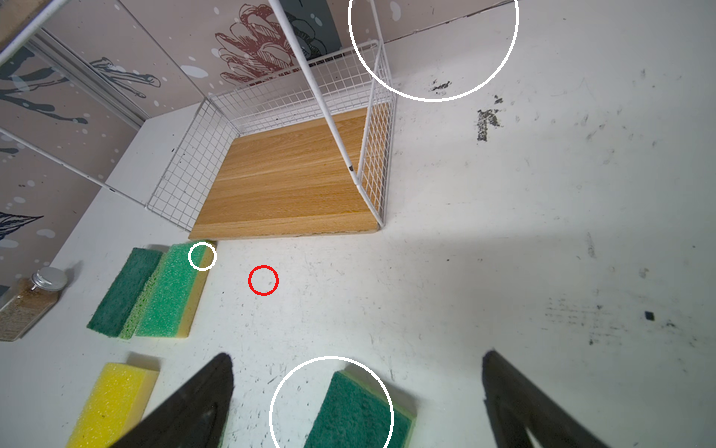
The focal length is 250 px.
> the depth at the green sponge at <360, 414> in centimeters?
19.5 centimeters
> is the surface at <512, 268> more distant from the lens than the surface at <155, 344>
No
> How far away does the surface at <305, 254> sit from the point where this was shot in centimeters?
30.4 centimeters
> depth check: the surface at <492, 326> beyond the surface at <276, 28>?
No
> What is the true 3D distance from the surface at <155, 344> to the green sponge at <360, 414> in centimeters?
29.2 centimeters
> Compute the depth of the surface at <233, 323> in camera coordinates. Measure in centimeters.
29.6 centimeters
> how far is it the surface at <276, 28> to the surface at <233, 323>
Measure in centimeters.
50.8 centimeters
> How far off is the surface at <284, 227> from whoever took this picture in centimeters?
31.5 centimeters
